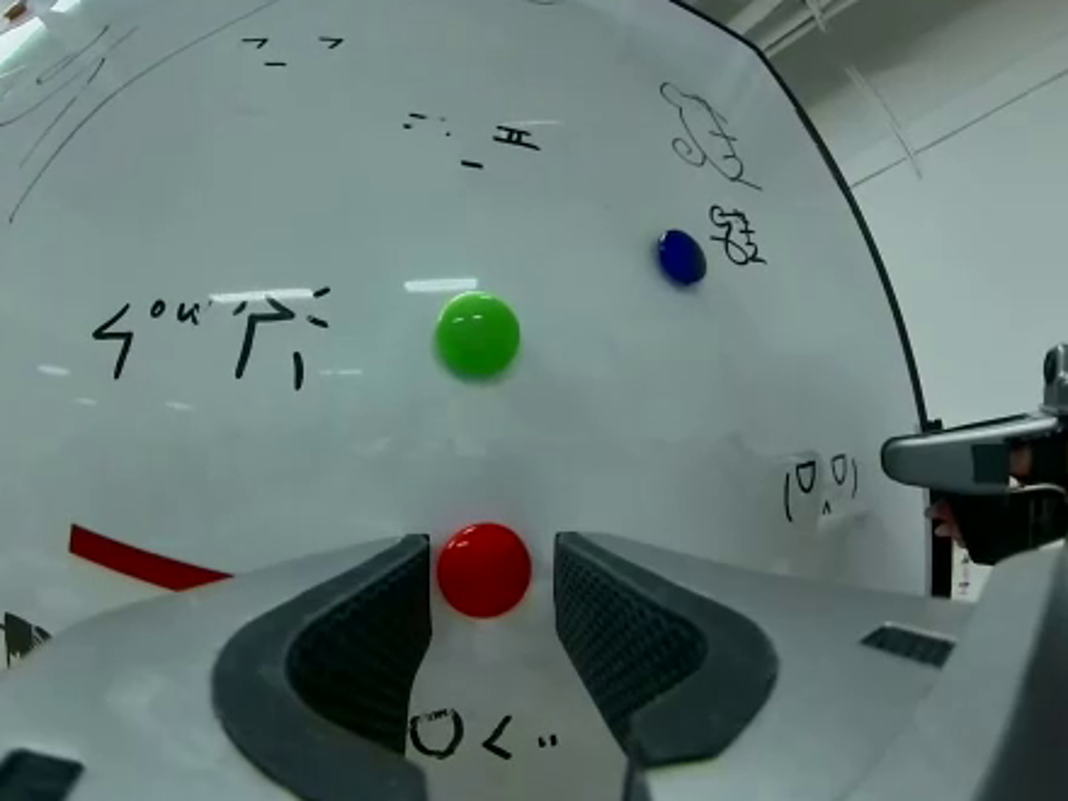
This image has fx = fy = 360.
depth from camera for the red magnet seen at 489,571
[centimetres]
10.7 cm
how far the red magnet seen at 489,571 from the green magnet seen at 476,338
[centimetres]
7.7 cm
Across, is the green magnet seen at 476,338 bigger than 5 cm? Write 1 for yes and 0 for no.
0
